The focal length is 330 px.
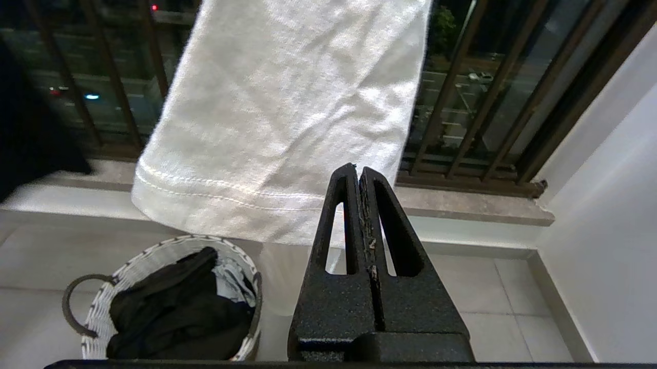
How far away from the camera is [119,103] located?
921mm

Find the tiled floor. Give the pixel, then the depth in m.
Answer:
[493, 302], 1.161 m

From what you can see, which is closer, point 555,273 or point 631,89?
point 631,89

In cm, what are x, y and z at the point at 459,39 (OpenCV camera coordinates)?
(32.2, -37.2, 82.9)

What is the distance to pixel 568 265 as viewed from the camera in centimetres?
110.0

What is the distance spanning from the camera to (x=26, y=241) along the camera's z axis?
112.3 cm

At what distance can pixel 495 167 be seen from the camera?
1084 millimetres

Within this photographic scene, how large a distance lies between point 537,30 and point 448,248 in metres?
0.768

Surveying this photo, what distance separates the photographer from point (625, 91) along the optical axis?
855mm

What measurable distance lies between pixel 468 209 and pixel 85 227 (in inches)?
52.76

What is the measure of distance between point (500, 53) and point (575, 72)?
0.248 metres

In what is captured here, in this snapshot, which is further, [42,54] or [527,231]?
[527,231]

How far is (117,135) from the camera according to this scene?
1.025 meters

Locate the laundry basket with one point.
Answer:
(154, 256)

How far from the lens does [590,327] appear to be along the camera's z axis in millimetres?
1004

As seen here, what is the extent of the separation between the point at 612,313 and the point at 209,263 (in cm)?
112.8

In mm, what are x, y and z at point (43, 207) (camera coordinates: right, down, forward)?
(-990, 70, 1125)

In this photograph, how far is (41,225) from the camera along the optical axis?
116.7 centimetres

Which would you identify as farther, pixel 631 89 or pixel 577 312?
pixel 577 312
